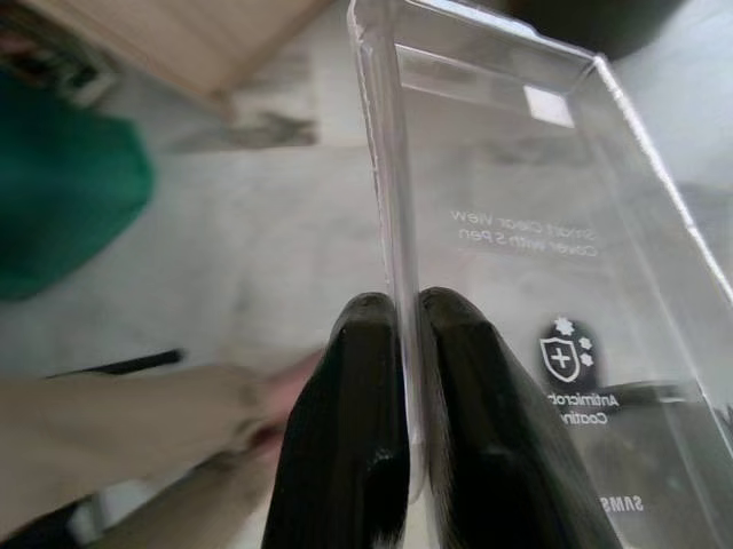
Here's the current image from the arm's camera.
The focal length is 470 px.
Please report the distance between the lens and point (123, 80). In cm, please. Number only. 87.9
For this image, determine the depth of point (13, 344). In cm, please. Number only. 92.6
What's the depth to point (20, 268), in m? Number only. 0.799
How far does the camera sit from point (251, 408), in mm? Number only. 600
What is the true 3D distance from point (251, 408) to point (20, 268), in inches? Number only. 20.7
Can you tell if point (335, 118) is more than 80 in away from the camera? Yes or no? no
